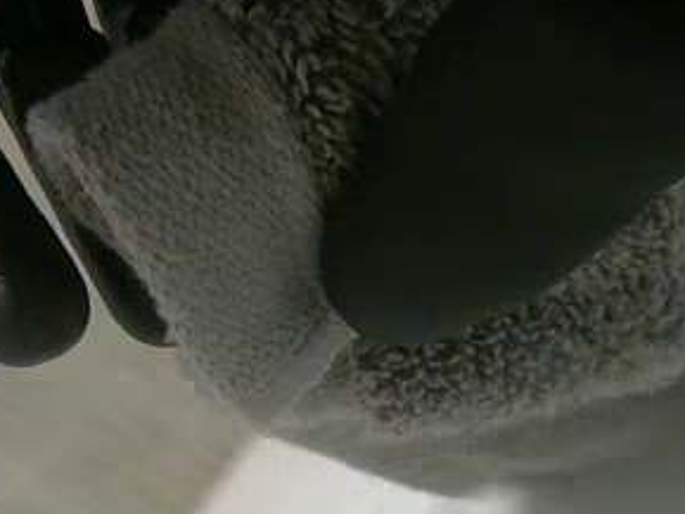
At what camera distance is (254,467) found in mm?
645

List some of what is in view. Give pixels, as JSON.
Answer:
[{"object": "towel", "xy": [223, 204]}]

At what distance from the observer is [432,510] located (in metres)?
0.43

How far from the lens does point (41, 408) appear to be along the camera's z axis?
0.64 metres

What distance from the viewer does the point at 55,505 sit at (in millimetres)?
646

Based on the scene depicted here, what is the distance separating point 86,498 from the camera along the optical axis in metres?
0.65

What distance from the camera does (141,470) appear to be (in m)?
0.67
